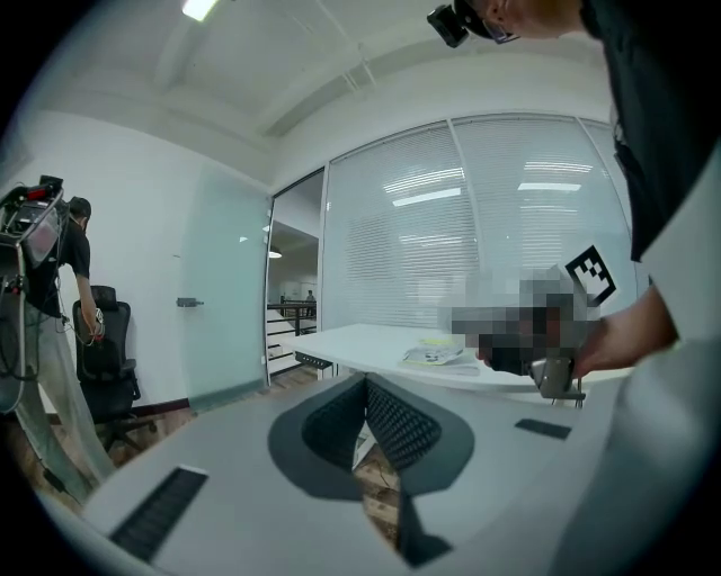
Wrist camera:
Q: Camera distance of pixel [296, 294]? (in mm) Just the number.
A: 3115
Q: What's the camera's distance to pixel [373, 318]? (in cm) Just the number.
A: 105.7
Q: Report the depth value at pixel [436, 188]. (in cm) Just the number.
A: 90.4
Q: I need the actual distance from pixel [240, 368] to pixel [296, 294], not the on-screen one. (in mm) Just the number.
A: 1844
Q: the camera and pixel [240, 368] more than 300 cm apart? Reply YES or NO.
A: NO
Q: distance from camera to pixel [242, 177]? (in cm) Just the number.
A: 138.0
